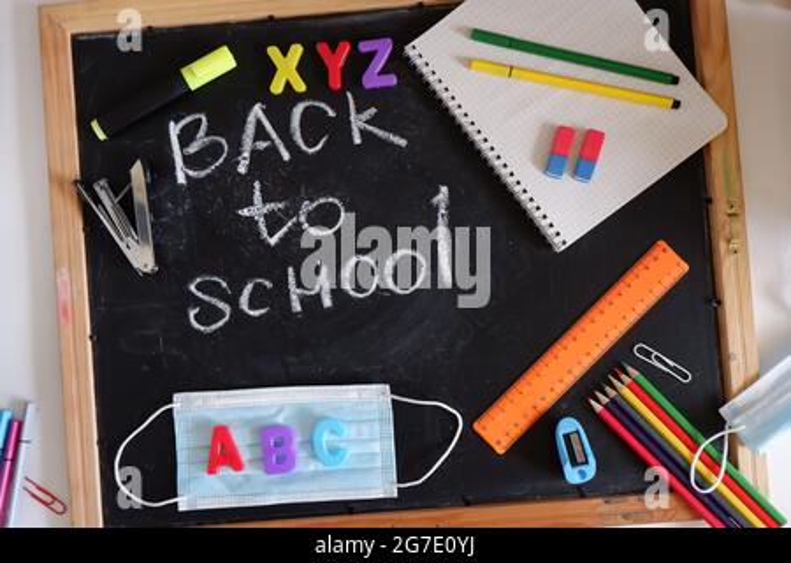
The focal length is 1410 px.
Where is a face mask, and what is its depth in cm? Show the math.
Pixel: (283, 446)
Edges: (115, 460), (459, 435)
Apparent size = √((459 − 115)² + (460 − 435)²) = 345 px
Real size ≈ 27.3 cm
Depth = focal length × real size / apparent size = 1410 × 27.3 / 345 = 111.6 cm
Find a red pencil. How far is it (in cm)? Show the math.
Pixel: (695, 447)
Edges: (616, 370), (777, 526)
Apparent size = √((777 − 616)² + (526 − 370)²) = 224 px
Real size ≈ 17.5 cm
Depth = focal length × real size / apparent size = 1410 × 17.5 / 224 = 110.2 cm
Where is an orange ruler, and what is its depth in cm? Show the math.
Pixel: (580, 347)
Edges: (486, 440), (675, 254)
Apparent size = √((675 − 486)² + (440 − 254)²) = 265 px
Real size ≈ 21.0 cm
Depth = focal length × real size / apparent size = 1410 × 21.0 / 265 = 111.7 cm
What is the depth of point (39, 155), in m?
1.134
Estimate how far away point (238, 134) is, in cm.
112.2
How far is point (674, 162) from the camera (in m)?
1.104
